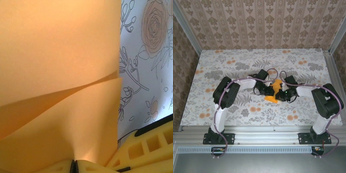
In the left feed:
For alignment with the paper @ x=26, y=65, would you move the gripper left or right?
left
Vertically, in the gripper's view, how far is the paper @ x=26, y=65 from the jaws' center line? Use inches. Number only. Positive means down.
-2.2
